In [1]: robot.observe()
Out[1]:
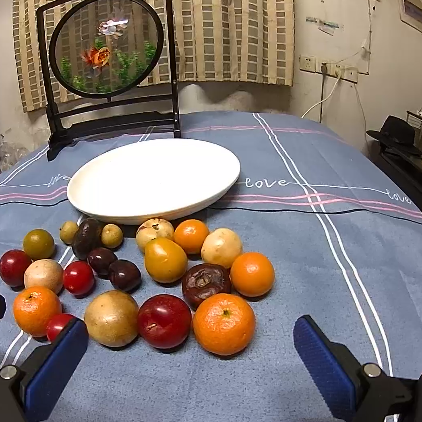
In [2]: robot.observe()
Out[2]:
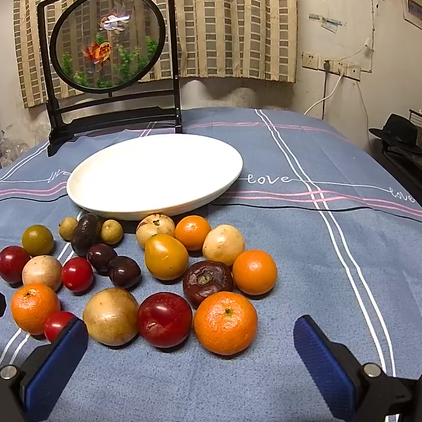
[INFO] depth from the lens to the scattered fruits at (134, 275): 0.21 meters.
